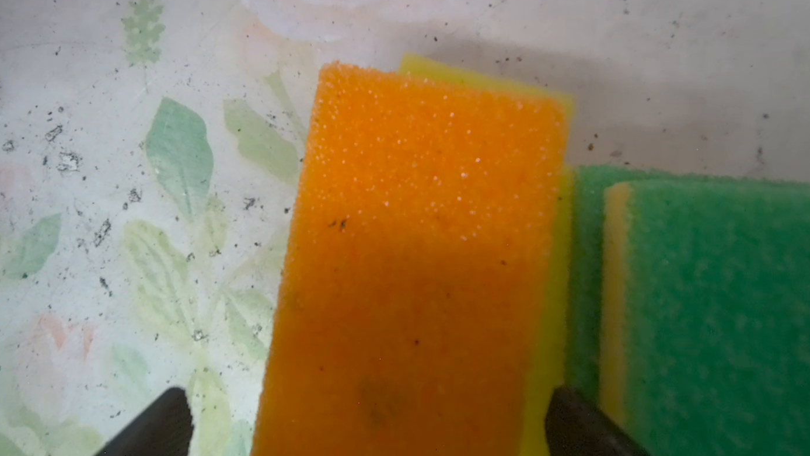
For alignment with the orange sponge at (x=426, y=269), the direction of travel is right.
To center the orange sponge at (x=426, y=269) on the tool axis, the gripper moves 14 millimetres right and 25 millimetres up.
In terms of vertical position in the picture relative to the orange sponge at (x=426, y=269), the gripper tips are further down.
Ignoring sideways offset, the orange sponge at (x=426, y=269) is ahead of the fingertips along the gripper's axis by 17 millimetres.
